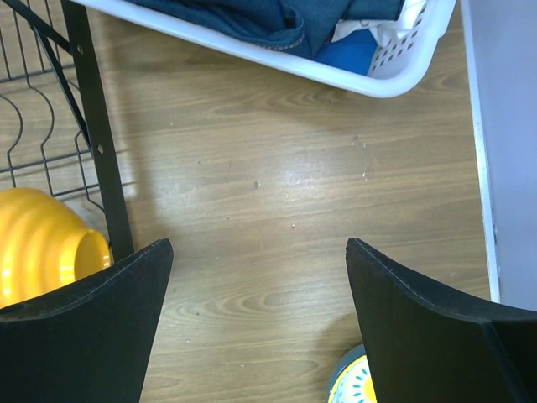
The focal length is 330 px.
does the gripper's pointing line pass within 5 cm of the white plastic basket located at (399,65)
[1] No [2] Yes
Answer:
1
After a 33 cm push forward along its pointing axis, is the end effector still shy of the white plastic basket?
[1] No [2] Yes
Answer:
1
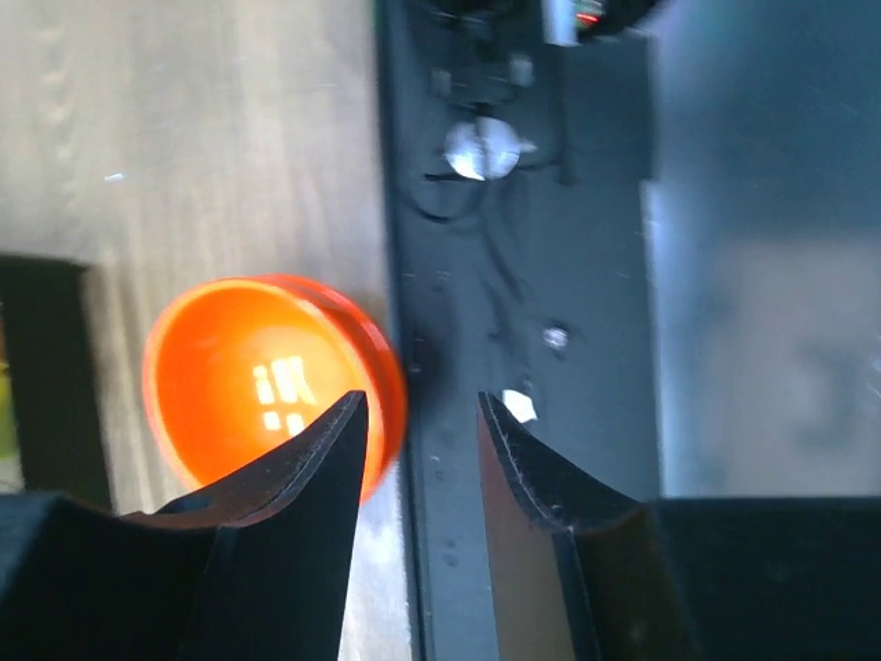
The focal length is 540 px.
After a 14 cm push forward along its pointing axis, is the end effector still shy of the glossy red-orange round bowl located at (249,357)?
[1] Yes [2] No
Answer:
2
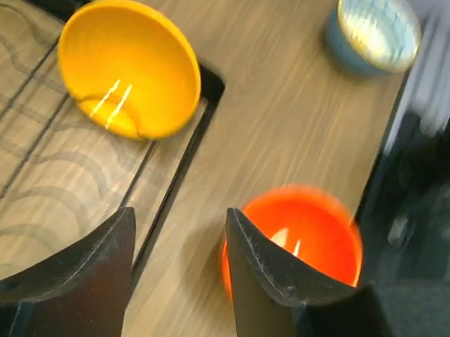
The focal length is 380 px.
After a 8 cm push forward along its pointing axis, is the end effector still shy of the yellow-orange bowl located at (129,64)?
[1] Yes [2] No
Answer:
1
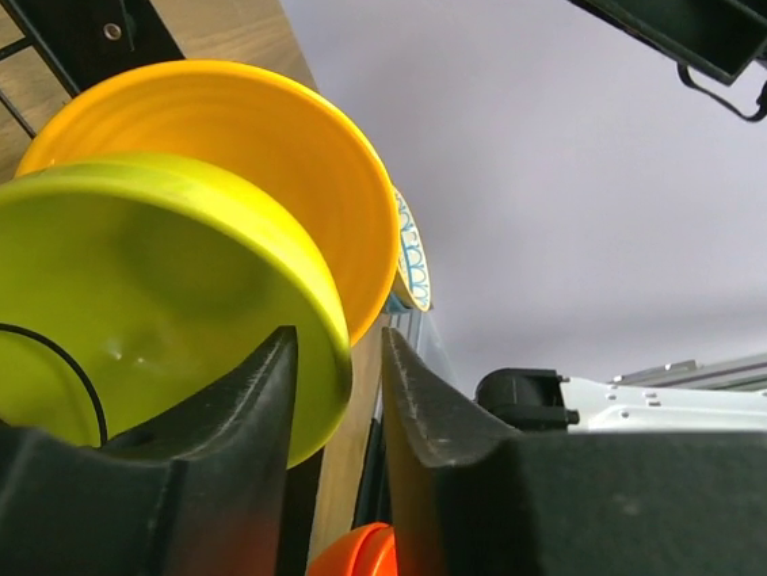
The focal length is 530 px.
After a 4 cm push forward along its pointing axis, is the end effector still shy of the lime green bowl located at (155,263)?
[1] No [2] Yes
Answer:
1
